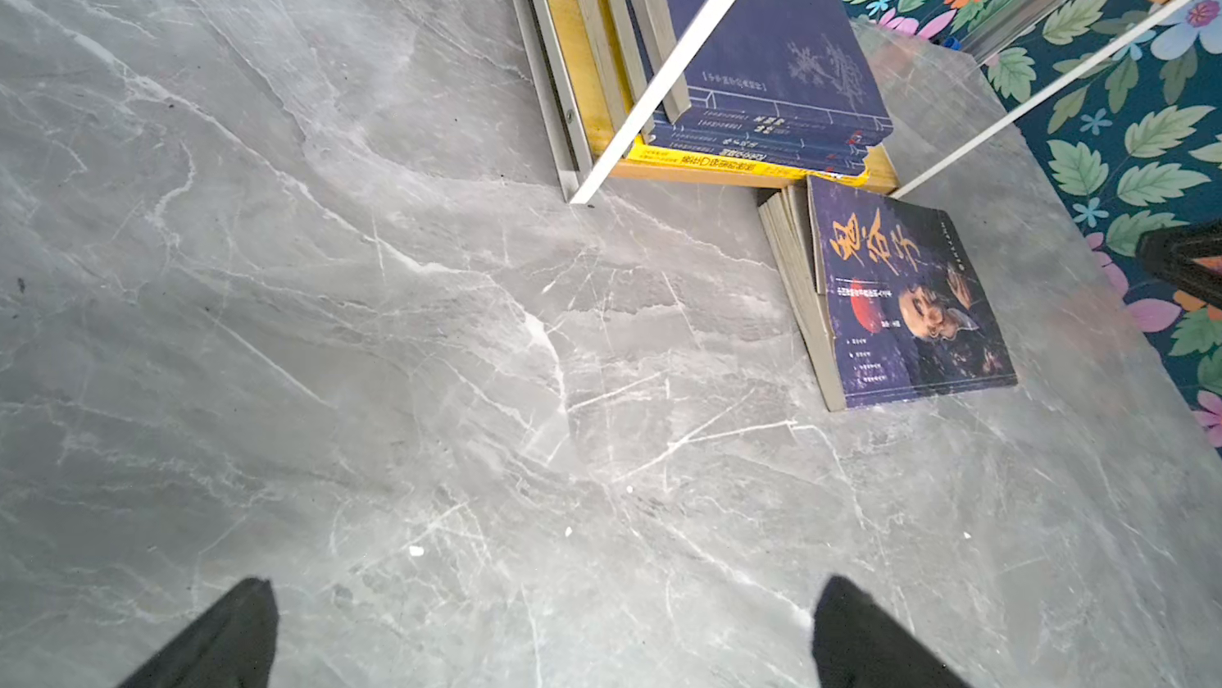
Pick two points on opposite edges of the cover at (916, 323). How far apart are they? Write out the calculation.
Real size ≈ 14.6 cm
Edge pixels: (893, 200), (931, 395)
Apparent size = √((931 - 893)² + (395 - 200)²) = 199 px
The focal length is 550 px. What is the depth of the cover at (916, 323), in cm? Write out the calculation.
Depth = focal length × real size / apparent size = 550 × 14.6 / 199 = 40.4 cm
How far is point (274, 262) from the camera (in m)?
0.250
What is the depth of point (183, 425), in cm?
21.1
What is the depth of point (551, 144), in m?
0.348
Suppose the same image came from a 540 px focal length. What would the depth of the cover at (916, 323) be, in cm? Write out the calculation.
Depth = focal length × real size / apparent size = 540 × 14.6 / 199 = 39.6 cm
